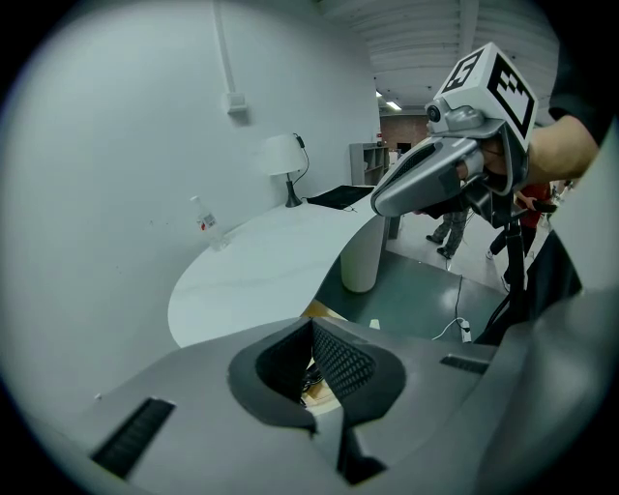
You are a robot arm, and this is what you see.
Guess how far the point at x=348, y=151 is from the lens. Give it in centimetres.
Answer:
118.3
Guess how far the point at x=347, y=270 is from the lens. Give it in centimetres.
Answer:
104.3
Guess how far the point at x=281, y=254 is from the lens. Give it in centimetres.
Answer:
45.9
Guess how far the point at x=435, y=247 is from the lens. Give it in centimetres.
Answer:
163.3
